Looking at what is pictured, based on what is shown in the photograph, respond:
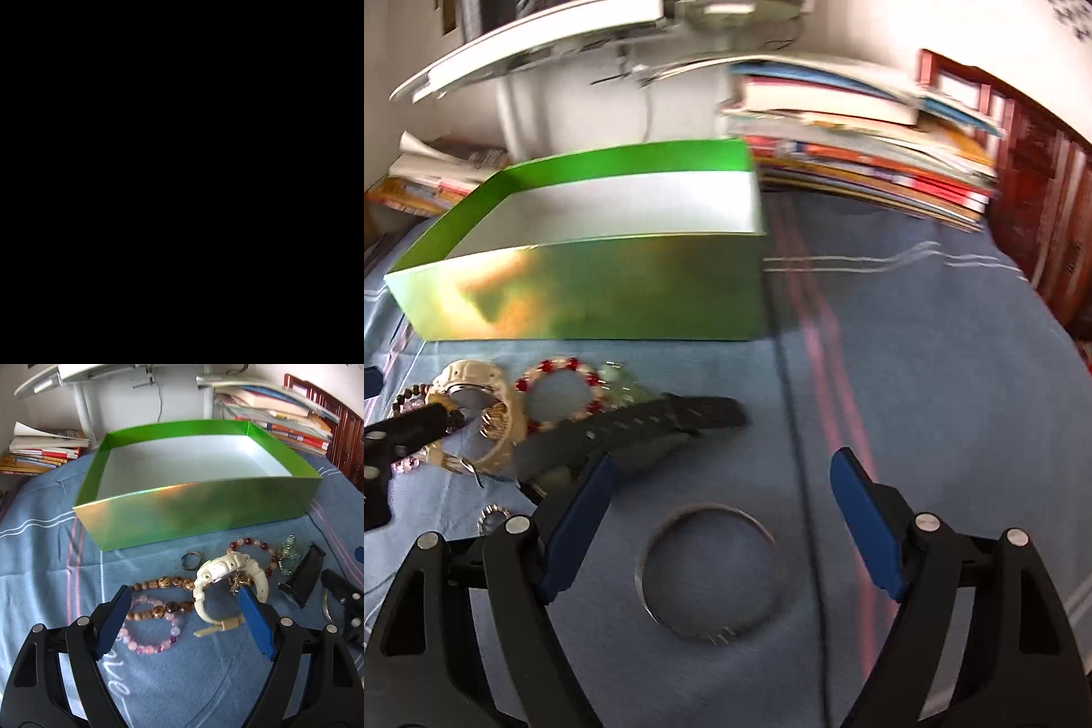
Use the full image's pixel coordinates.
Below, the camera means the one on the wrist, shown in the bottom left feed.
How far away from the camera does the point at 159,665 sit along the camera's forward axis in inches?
4.69

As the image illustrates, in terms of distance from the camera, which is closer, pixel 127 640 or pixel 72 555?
pixel 127 640

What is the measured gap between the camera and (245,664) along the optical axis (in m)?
0.115

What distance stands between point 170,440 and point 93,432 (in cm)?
27.0

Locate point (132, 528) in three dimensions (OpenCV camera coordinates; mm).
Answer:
(-47, -17, 159)

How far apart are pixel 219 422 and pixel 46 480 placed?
0.399m

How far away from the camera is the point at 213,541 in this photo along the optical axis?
18.6 centimetres

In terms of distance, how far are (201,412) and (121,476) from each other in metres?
0.380

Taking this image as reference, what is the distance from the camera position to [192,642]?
0.428 ft

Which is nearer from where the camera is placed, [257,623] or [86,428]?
[257,623]

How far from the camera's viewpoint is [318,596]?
14.1 centimetres

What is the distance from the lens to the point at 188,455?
0.297m

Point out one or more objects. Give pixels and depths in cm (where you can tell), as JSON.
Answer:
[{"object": "brown bead bracelet", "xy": [167, 596]}, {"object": "green box", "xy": [198, 512], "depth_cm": 15.8}]

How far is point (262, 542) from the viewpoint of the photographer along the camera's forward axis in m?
0.184

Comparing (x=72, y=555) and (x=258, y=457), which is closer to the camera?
(x=72, y=555)

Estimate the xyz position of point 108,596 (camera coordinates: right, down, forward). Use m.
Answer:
(-0.073, 0.050, 0.155)

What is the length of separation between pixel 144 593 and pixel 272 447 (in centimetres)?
28.5

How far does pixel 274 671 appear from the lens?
0.042 metres
